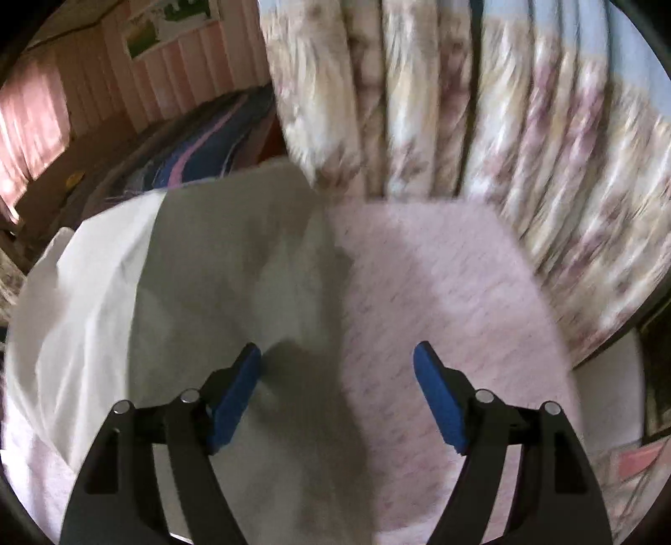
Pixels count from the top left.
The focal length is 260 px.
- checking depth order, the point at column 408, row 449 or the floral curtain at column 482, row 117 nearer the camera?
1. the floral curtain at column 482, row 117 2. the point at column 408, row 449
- 2.
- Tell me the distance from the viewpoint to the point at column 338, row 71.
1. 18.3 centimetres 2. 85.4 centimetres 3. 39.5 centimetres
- 1.
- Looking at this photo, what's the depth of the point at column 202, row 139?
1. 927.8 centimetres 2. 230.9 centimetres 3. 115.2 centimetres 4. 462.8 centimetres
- 3.
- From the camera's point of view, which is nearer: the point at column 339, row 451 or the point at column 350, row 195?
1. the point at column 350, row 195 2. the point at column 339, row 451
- 2.
